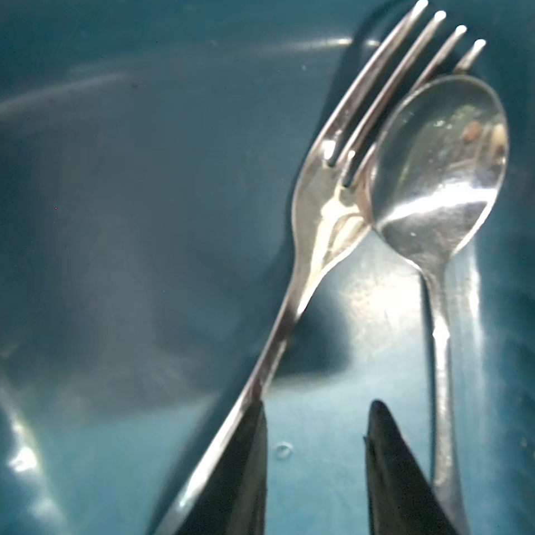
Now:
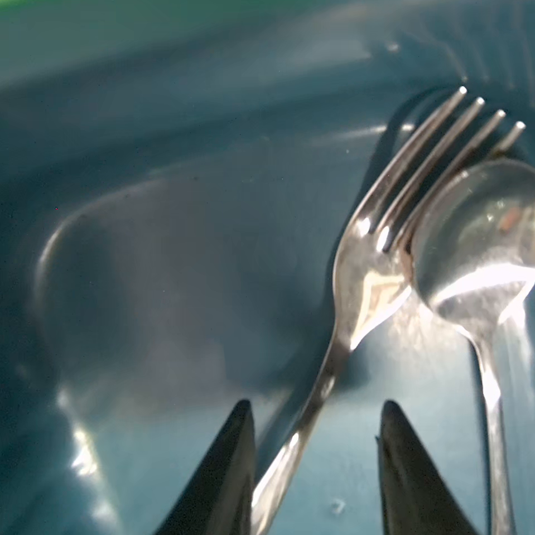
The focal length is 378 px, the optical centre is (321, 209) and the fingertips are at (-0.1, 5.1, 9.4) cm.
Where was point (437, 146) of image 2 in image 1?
[401, 64]
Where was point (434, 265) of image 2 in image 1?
[391, 195]
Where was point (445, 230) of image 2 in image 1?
[404, 155]
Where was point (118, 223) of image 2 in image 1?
[40, 133]
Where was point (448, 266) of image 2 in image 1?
[404, 197]
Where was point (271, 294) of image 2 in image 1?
[225, 234]
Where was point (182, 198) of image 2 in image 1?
[121, 109]
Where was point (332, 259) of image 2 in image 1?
[291, 194]
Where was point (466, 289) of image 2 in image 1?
[420, 221]
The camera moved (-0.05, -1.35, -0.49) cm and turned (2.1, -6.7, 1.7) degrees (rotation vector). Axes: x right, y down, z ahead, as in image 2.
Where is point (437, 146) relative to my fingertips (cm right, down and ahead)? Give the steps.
Same point in image 1: (401, 64)
Lens distortion: small
Without the rotation = (401, 64) rotated by (-2.1, 6.7, -1.7) degrees = (443, 72)
Shift in y = 72 - 146 = -74 px
Pixels from centre = 72 - 209 = -137 px
Depth = (focal length * move down - pixels from centre * move ahead) / shift = (378 * (-1.35) - (-137) * (-0.49)) / (-74) = (-510.3 - 67.13) / (-74) = -577.43 / (-74) = 7.8 cm
Right of the camera = (x - centre x) * depth / focal length = (437 - 321) * 7.8 / 378 = 2.4 cm
Down from the camera = (y - centre y) * depth / focal length = (146 - 209) * 7.8 / 378 = -1.3 cm
Offset = (right, down, depth) - fingertips = (2.4, -1.3, 7.8) - (-0.1, 5.1, 9.4) = (2.5, -6.4, -1.6) cm
If I closed now, would that point be between the fingertips? no
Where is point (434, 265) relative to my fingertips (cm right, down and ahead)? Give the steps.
Same point in image 1: (391, 195)
Lens distortion: small
Without the rotation = (391, 195) rotated by (-2.1, 6.7, -1.7) degrees = (438, 206)
Shift in y = 206 - 265 = -59 px
Pixels from centre = 206 - 209 = -3 px
Depth = (focal length * move down - pixels from centre * move ahead) / shift = (378 * (-1.35) - (-3) * (-0.49)) / (-59) = (-510.3 - 1.47) / (-59) = -511.77 / (-59) = 8.7 cm
Right of the camera = (x - centre x) * depth / focal length = (434 - 321) * 8.7 / 378 = 2.6 cm
Down from the camera = (y - centre y) * depth / focal length = (265 - 209) * 8.7 / 378 = 1.3 cm
Offset = (right, down, depth) - fingertips = (2.6, 1.3, 8.7) - (-0.1, 5.1, 9.4) = (2.7, -3.8, -0.7) cm
If I closed now, would that point be between the fingertips? no
